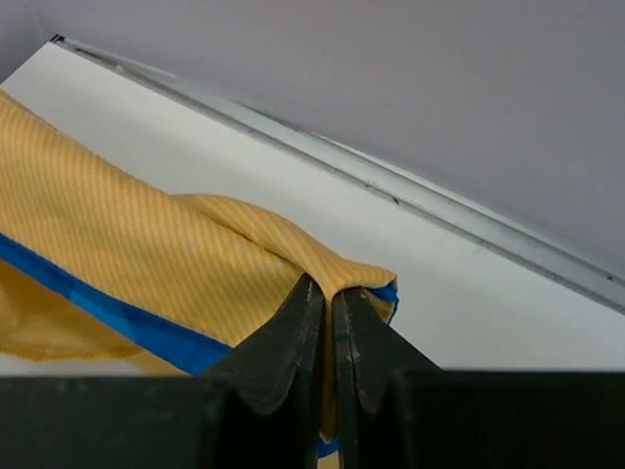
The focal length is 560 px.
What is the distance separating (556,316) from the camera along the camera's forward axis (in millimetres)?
552

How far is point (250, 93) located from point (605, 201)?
38.9 centimetres

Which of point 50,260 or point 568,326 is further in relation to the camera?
point 568,326

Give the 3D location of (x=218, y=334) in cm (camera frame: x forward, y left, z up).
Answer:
(16.4, 2.7, -2.9)

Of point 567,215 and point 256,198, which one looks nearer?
point 567,215

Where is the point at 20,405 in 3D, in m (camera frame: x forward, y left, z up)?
(0.034, 0.017, -0.010)

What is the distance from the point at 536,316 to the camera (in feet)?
1.81

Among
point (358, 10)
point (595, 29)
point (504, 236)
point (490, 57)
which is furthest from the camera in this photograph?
point (504, 236)

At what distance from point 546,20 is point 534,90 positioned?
0.07 meters

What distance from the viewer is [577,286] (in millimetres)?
569

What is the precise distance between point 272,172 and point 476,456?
0.61 meters

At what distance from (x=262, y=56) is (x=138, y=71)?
0.722 feet

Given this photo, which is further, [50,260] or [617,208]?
[617,208]

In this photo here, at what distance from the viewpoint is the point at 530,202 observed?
0.54 meters

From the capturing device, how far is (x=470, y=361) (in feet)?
1.75

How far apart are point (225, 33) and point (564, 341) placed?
1.506ft

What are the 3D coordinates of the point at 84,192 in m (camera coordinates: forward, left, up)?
(0.175, 0.071, 0.013)

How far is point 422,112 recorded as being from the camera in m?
0.51

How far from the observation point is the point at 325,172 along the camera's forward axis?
2.077 feet

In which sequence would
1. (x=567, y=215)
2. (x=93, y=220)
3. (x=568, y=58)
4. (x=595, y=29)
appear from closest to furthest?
(x=93, y=220)
(x=595, y=29)
(x=568, y=58)
(x=567, y=215)

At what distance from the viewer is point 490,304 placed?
558 millimetres

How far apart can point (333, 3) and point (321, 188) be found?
219mm

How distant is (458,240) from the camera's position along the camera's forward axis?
592 mm
